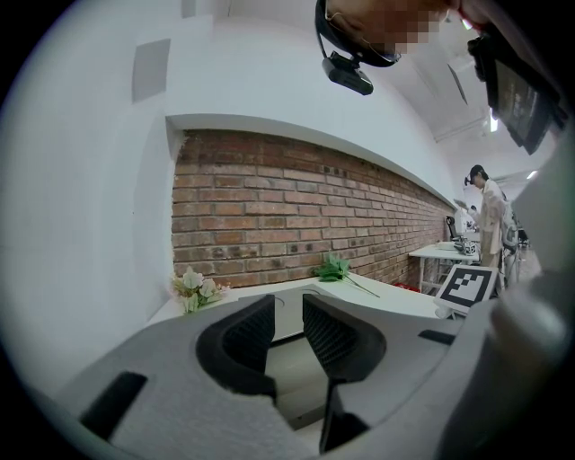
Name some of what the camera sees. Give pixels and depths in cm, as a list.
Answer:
- brick wall (296, 207): 62.4 cm

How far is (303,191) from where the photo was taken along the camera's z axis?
64.1 cm

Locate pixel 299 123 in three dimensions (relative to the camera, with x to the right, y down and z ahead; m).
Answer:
(0.052, -0.443, 0.482)

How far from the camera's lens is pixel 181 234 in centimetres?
44.8

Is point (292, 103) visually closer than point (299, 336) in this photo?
No

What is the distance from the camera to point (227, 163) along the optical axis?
52.4cm

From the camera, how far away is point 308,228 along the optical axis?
639mm

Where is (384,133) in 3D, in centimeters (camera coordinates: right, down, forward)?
(69.1, -67.8, 71.4)

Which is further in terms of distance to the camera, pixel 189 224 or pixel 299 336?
pixel 189 224

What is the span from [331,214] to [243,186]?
450 mm

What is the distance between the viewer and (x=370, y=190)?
81.9 cm

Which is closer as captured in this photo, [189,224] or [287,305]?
[287,305]

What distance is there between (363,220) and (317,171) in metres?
0.414

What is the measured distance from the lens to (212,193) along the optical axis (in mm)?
499

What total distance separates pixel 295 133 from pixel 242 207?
1.339 feet

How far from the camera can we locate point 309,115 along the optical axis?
0.499 metres

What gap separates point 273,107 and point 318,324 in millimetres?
673

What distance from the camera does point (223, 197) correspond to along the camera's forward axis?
1.681 feet
